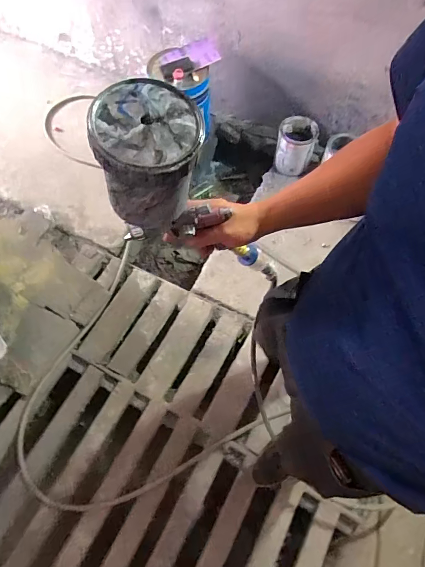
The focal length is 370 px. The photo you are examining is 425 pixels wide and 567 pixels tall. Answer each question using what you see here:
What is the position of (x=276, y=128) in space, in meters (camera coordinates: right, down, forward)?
(0.327, -0.792, 1.886)

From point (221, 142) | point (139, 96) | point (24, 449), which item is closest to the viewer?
point (139, 96)

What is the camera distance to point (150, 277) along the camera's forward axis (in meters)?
1.542

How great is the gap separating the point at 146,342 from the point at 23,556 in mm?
751

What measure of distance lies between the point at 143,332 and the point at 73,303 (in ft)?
1.068

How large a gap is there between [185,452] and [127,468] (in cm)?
20.1

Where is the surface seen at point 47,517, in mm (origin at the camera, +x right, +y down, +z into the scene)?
(-532, 755, 1188)

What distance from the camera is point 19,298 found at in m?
1.453

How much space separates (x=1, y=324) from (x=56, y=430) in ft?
1.460

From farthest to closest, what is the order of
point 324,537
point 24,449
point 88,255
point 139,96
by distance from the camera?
point 88,255, point 24,449, point 324,537, point 139,96

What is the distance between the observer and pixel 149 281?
1.536 metres

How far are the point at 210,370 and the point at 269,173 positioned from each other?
98.0 cm

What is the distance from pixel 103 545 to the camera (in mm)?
1145

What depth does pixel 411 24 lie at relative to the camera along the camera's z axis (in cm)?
129.8

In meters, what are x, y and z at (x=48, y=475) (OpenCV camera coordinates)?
(-0.566, 0.663, 1.272)

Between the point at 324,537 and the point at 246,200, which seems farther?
the point at 246,200

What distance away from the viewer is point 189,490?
120.2cm

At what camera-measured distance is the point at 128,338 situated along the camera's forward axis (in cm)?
143.3

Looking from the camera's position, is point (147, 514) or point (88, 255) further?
point (88, 255)

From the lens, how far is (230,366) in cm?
135.2

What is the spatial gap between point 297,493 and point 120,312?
0.903 m

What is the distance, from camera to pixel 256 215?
50.0 centimetres

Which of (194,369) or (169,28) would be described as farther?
(169,28)
